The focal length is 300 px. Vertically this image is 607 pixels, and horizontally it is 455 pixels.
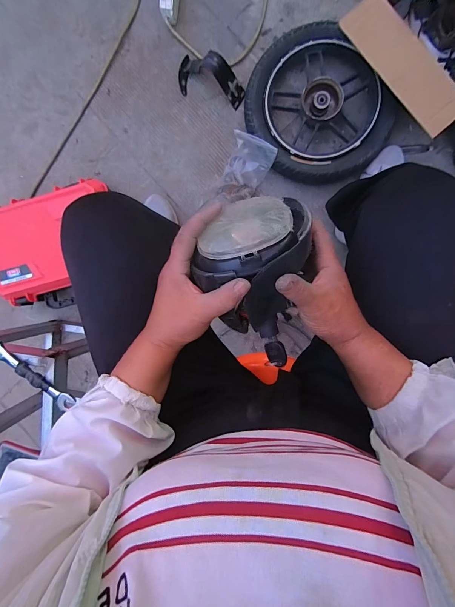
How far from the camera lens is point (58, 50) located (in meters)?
0.834

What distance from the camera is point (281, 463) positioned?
211mm

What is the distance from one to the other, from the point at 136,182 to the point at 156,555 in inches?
33.02

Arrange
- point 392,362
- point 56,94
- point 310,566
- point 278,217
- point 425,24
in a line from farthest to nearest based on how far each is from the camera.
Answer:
1. point 56,94
2. point 425,24
3. point 392,362
4. point 278,217
5. point 310,566

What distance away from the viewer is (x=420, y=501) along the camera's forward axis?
18.6 centimetres

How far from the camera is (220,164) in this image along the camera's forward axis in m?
0.793

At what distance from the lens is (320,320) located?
30.6 centimetres

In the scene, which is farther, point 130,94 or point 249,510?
point 130,94

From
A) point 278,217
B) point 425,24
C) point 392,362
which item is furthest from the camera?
point 425,24

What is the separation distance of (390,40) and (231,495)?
83.7 cm

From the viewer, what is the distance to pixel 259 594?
0.155 metres

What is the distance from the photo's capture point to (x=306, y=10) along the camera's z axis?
29.76 inches

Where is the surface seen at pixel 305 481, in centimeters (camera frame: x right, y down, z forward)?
(5.1, 11.7, 19.6)

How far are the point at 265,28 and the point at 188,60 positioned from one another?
21.3 centimetres

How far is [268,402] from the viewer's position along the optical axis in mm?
349

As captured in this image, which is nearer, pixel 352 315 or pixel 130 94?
pixel 352 315

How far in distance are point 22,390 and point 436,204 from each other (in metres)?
1.121

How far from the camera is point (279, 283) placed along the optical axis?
27.0cm

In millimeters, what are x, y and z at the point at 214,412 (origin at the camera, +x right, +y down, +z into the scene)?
(-15, 132, 360)

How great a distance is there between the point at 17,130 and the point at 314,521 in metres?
1.120

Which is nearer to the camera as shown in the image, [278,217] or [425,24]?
[278,217]

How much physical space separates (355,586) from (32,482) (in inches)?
10.06

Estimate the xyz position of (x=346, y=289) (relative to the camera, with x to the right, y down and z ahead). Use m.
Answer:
(0.124, -0.014, 0.309)
